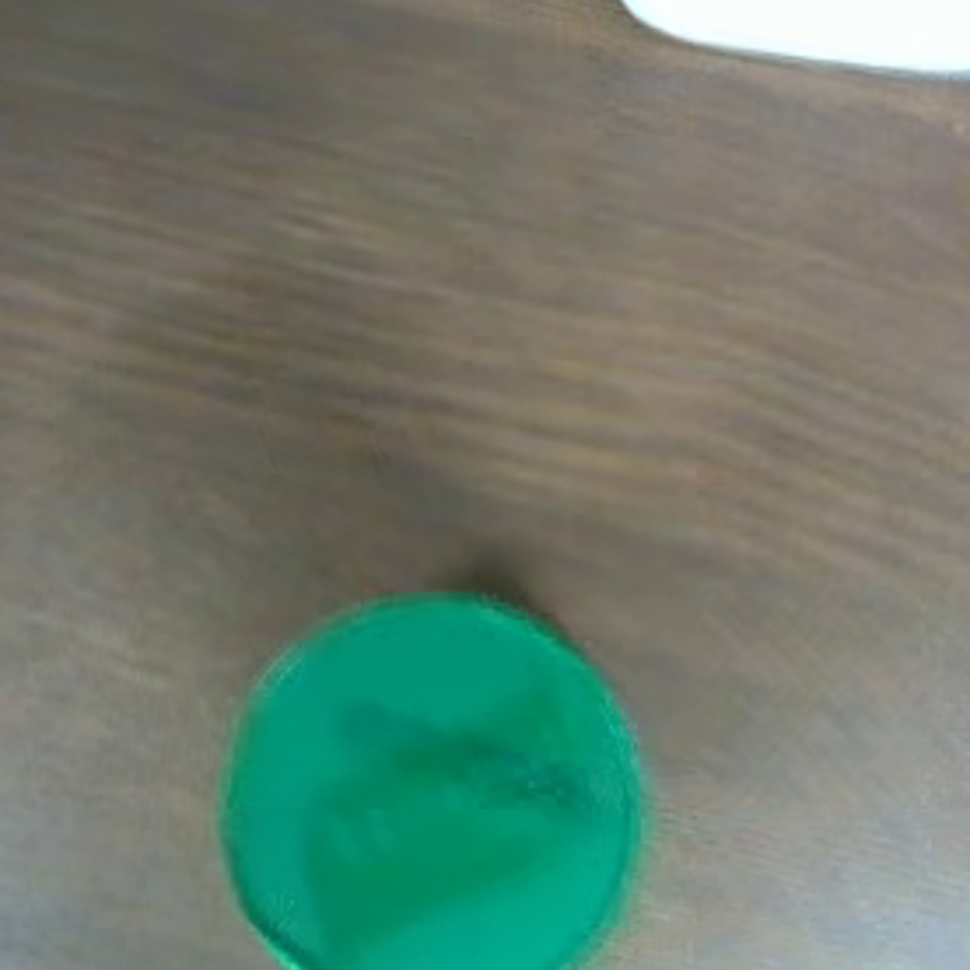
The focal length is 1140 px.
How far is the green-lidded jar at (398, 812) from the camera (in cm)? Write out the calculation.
Physical size ≈ 6.4 cm
Endpoints: (225, 812), (642, 812)
Size in pixels = 642 - 225 = 417 px
Depth = focal length × physical size / size in pixels = 1140 × 6.4 / 417 = 17.5 cm
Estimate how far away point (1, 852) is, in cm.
26.2
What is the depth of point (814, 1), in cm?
24.7
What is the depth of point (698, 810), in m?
0.256
